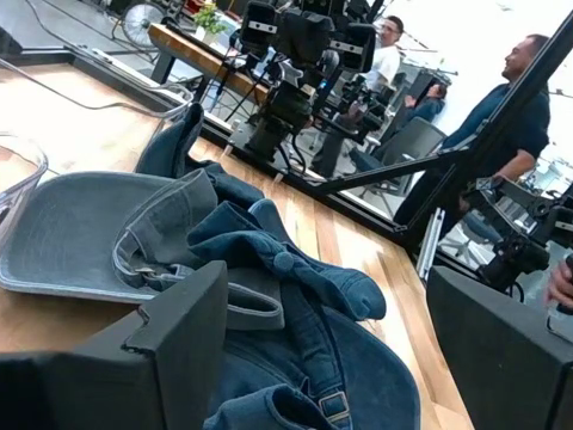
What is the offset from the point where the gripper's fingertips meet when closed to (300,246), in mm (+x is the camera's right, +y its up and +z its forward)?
(5, -26, 453)

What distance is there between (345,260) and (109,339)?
21.78 inches

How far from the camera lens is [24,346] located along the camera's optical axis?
24.5 centimetres

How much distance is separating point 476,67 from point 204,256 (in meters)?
3.39

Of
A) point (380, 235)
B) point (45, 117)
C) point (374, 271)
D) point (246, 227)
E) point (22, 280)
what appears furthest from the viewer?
point (380, 235)

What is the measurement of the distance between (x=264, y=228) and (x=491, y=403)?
297mm

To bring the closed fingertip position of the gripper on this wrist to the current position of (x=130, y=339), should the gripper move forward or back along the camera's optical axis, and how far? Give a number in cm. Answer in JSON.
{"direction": "back", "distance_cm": 4.5}

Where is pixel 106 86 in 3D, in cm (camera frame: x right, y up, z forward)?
(-32.2, 23.1, 71.2)

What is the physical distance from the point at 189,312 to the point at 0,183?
372 millimetres

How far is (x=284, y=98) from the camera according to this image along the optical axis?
69.6cm

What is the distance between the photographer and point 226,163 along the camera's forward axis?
2.282 feet

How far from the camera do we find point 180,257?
0.37 meters

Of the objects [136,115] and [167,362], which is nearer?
[167,362]

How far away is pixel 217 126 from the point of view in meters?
0.80

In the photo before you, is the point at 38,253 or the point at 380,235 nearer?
the point at 38,253

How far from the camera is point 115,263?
0.31 m

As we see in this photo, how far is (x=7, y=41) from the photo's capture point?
552 millimetres

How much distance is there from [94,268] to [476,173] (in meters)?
0.70

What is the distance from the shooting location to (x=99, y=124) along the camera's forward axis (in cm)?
56.5

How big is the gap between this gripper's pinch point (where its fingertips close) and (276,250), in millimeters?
209

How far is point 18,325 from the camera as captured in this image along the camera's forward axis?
0.26m

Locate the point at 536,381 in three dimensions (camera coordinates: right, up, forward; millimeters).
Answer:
(44, -29, 64)

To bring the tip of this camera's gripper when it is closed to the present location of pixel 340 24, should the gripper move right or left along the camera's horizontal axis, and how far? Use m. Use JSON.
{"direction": "right", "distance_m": 0.067}

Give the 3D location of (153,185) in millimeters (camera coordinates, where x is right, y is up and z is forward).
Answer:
(-128, 28, 382)

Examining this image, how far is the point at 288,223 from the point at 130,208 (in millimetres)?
287

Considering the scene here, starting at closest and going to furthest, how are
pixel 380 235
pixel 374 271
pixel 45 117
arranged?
pixel 45 117, pixel 374 271, pixel 380 235

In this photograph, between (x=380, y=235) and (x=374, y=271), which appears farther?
(x=380, y=235)
